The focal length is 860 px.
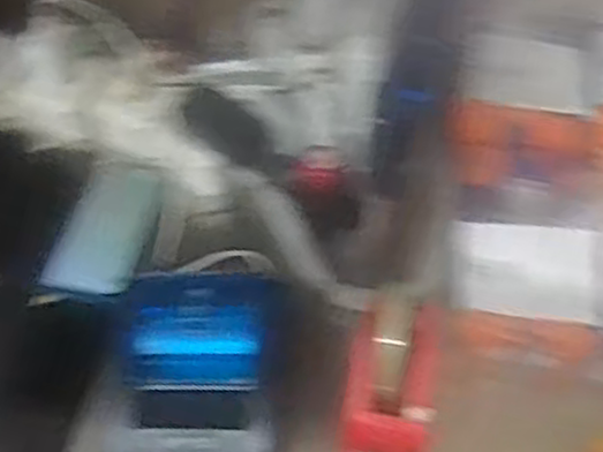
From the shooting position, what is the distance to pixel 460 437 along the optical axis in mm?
722

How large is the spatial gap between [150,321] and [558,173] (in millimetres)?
381

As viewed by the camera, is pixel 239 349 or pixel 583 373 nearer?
pixel 239 349

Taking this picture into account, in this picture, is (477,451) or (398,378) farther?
(477,451)

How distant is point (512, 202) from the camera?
2.571 feet

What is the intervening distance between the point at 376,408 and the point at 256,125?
336 millimetres

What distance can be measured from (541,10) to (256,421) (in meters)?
0.42

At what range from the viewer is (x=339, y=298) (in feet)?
2.47

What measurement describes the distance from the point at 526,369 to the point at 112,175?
0.42 meters

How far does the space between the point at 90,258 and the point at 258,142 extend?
205 millimetres

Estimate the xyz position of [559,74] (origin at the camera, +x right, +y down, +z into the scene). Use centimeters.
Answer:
(22.2, -13.1, 75.9)

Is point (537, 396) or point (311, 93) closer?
point (537, 396)

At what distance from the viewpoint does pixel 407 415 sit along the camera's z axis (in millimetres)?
649

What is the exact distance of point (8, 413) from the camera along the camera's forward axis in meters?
0.79

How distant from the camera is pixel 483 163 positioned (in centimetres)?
79.7

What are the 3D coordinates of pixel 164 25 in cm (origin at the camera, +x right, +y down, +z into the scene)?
(-17.1, -25.0, 106.4)

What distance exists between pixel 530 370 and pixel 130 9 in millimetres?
631

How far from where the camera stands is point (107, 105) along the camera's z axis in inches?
34.86

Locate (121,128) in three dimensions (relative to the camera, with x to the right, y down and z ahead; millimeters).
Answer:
(-188, -102, 890)

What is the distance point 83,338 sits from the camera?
83.8 centimetres

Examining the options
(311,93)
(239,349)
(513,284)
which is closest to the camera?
(239,349)

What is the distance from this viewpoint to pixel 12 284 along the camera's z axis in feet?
2.67

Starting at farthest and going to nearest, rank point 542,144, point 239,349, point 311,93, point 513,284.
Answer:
1. point 311,93
2. point 542,144
3. point 513,284
4. point 239,349
